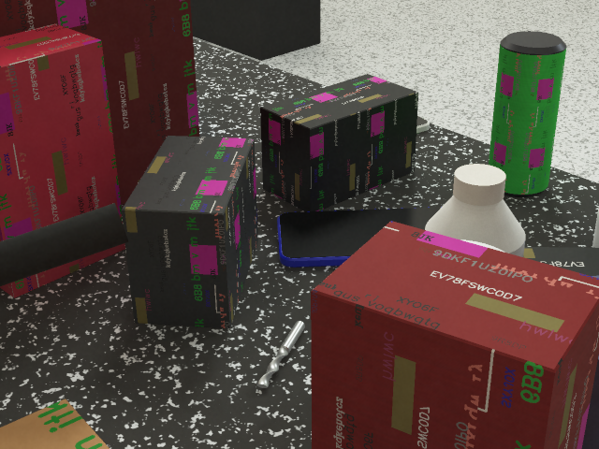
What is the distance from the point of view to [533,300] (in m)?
0.358

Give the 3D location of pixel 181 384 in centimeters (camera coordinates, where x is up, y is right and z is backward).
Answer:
(-10.1, -7.4, -57.3)

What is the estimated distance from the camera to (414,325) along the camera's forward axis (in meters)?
0.345

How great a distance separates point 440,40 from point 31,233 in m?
3.468

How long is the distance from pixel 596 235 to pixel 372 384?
380 mm

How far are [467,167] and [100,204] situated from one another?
0.288 meters

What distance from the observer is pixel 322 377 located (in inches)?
15.12

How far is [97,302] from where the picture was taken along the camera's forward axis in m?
0.656

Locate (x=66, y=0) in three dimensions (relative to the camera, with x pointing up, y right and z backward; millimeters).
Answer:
(168, -174, -685)

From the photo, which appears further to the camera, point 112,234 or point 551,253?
point 551,253

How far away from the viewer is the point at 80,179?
2.190ft

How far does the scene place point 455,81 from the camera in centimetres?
333.8

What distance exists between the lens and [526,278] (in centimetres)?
37.2

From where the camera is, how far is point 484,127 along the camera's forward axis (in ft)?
9.705

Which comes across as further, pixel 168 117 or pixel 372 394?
pixel 168 117

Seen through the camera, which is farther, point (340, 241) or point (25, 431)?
point (340, 241)

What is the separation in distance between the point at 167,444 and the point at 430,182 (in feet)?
1.277
